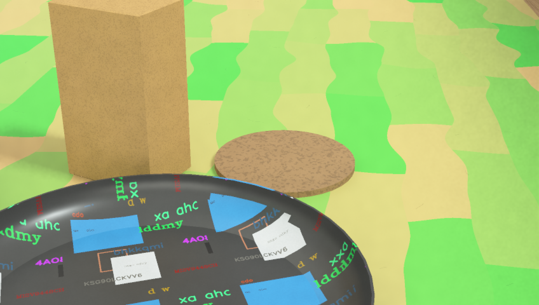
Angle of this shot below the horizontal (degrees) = 26
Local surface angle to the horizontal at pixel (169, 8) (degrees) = 89
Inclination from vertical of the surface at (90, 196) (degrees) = 27
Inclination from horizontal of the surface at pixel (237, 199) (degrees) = 53
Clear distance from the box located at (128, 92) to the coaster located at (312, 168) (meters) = 0.015
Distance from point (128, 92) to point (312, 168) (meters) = 0.127
